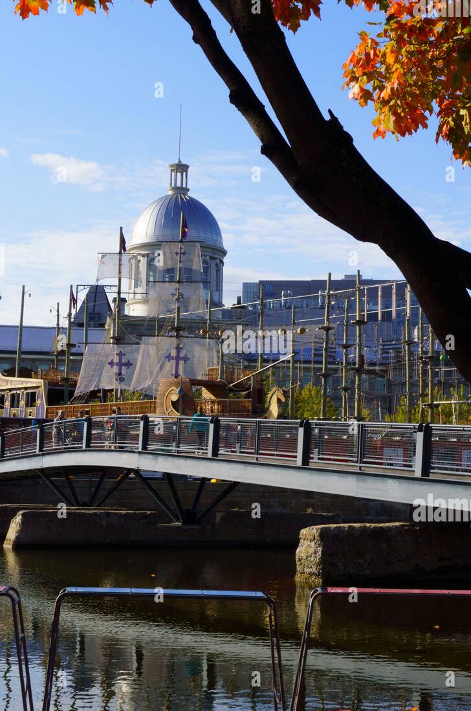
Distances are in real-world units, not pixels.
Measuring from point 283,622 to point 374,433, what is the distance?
173 inches

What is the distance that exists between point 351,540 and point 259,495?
13.6m

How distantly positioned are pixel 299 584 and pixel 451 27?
760 inches

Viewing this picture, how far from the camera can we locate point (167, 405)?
47.4 m

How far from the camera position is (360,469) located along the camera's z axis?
21.1m

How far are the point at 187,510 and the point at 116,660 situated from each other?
17.5 m

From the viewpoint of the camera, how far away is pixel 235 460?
2581cm

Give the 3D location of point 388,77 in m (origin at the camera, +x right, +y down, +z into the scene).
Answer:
(1.46, -2.65, 9.64)

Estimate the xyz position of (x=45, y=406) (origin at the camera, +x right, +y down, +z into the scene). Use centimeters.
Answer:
(-1053, 284, 5601)

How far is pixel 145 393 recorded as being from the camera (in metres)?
70.4

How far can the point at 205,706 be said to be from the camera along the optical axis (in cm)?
1377

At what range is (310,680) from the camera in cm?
1538

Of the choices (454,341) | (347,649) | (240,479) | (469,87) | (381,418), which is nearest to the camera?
(454,341)

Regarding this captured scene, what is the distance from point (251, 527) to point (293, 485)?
12.8 m

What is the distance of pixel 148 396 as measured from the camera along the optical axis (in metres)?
80.0

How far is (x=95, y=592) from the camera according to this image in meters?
7.04

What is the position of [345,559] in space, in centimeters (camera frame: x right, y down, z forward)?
(288, 533, 2610)

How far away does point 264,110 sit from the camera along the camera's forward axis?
19.7 feet

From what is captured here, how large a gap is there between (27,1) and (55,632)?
17.4ft

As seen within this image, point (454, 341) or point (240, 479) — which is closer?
point (454, 341)

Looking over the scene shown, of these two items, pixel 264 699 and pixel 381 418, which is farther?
pixel 381 418

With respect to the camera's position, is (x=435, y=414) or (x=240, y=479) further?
(x=435, y=414)

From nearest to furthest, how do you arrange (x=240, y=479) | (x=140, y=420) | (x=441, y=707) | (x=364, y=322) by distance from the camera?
(x=441, y=707)
(x=240, y=479)
(x=140, y=420)
(x=364, y=322)
